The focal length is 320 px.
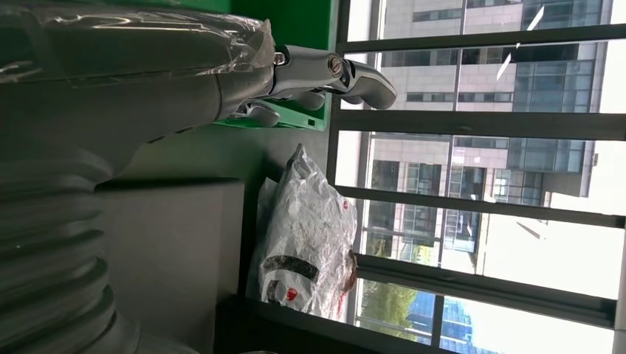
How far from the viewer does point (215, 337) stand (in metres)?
0.34

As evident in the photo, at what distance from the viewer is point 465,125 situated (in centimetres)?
143.5

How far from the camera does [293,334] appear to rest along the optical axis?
12.25 inches

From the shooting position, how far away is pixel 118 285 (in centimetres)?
23.4
